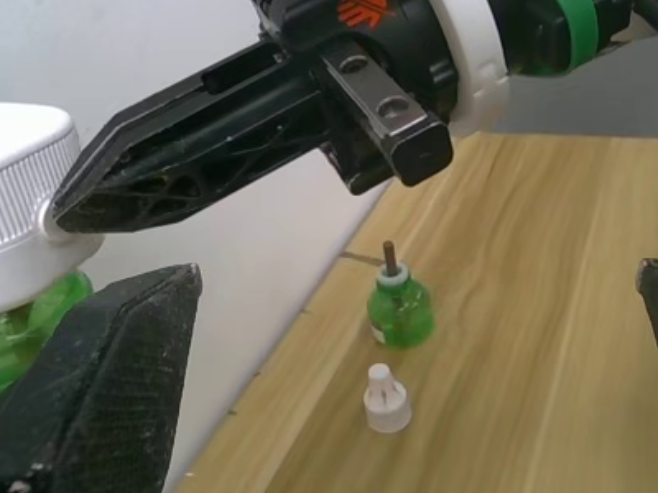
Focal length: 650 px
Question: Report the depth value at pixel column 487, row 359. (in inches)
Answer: about 16 in

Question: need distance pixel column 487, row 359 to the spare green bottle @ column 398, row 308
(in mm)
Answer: about 68 mm

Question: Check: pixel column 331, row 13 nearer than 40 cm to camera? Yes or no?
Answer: yes

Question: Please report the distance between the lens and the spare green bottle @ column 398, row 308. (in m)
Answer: about 0.44 m

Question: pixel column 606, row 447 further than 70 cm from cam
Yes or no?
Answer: no

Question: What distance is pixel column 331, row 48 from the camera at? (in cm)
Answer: about 15 cm

